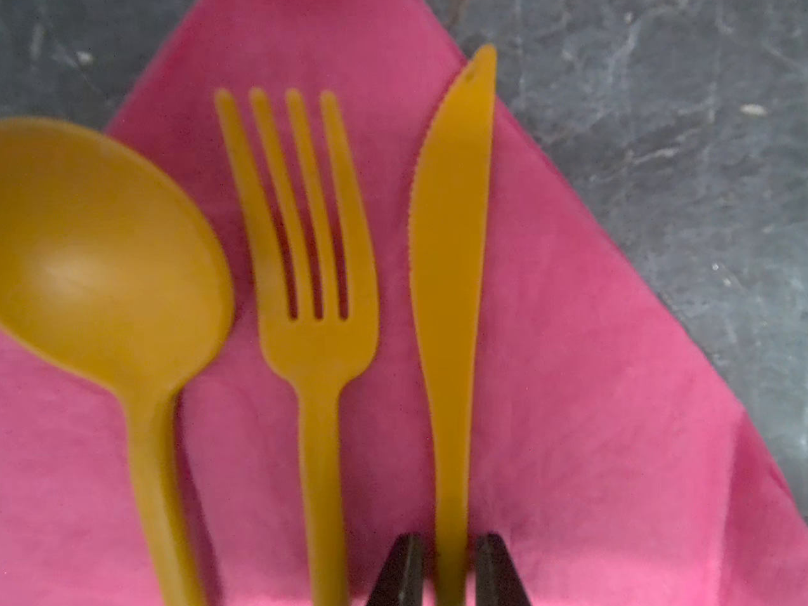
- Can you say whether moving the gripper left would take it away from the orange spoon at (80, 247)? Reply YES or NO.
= NO.
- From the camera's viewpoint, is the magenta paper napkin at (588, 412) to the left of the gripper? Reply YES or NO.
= NO.
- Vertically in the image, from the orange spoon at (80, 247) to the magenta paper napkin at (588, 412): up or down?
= down
